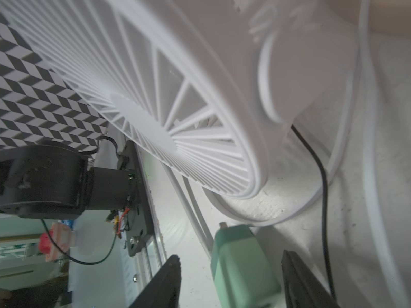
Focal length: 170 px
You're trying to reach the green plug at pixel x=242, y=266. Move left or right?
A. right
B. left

A

